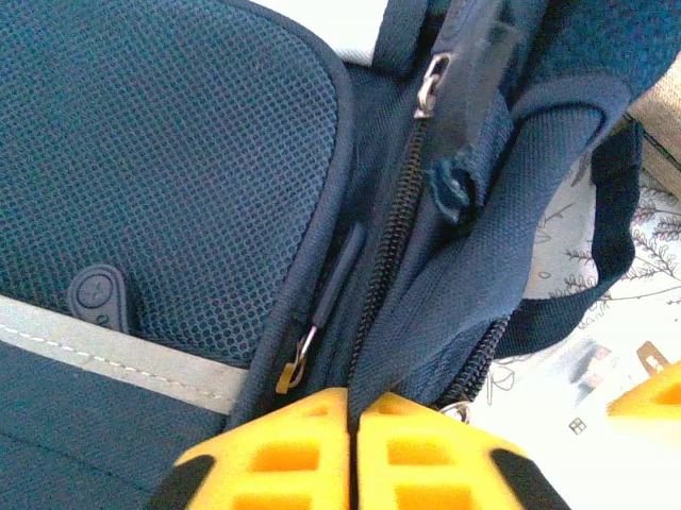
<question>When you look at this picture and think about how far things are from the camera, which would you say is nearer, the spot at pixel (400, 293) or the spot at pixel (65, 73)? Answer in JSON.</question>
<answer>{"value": "spot at pixel (400, 293)"}</answer>
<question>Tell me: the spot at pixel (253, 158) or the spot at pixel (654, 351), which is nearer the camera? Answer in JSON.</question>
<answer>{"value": "spot at pixel (253, 158)"}</answer>
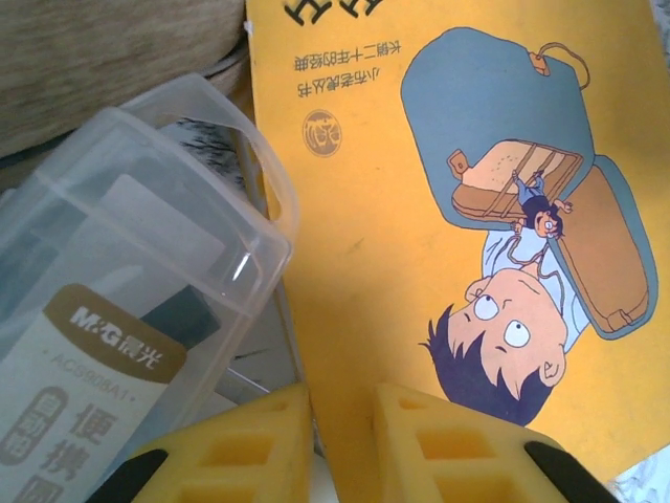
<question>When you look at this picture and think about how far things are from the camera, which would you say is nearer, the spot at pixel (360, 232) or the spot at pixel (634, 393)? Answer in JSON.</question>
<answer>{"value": "spot at pixel (360, 232)"}</answer>
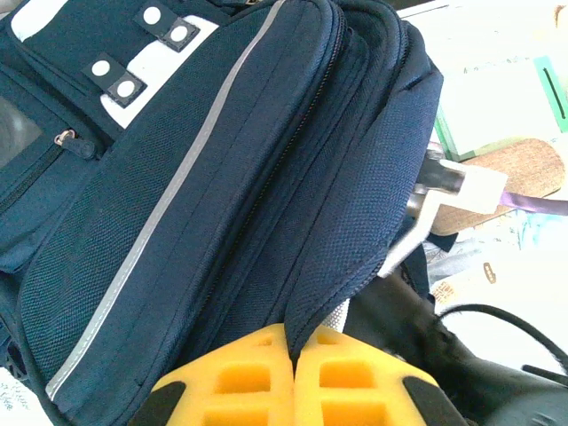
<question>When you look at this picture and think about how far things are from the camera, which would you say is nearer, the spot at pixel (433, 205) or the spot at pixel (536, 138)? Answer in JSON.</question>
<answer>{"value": "spot at pixel (433, 205)"}</answer>
